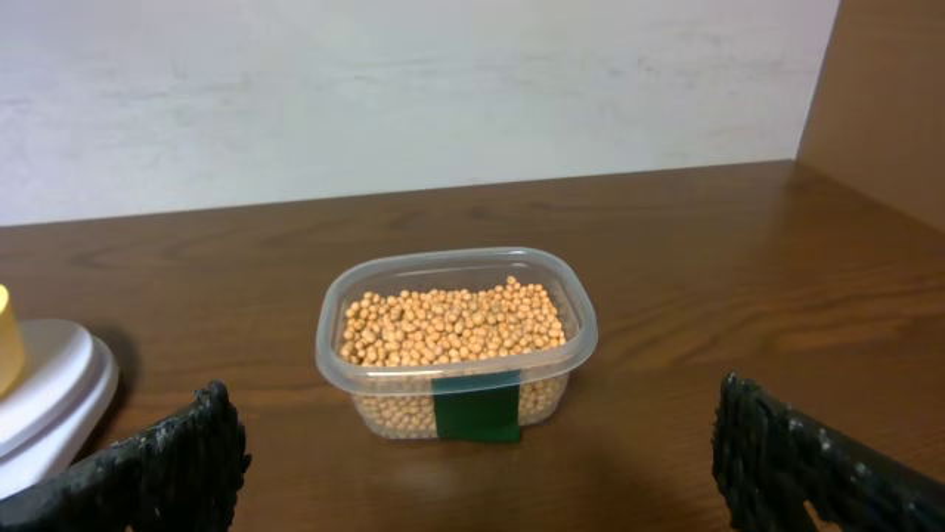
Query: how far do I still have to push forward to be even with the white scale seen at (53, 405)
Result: Approximately 5.8in
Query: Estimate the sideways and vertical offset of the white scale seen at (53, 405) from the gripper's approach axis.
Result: Left by 9.7in / down by 4.8in
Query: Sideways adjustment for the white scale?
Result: Left by 9.7in
